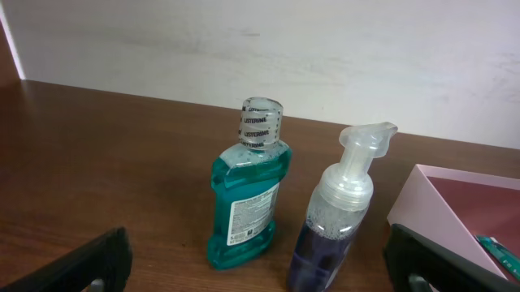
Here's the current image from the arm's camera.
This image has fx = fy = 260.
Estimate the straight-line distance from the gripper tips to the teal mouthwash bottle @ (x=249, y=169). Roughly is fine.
111 millimetres
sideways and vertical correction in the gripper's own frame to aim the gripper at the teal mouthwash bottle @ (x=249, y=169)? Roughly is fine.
left by 8 millimetres, down by 34 millimetres
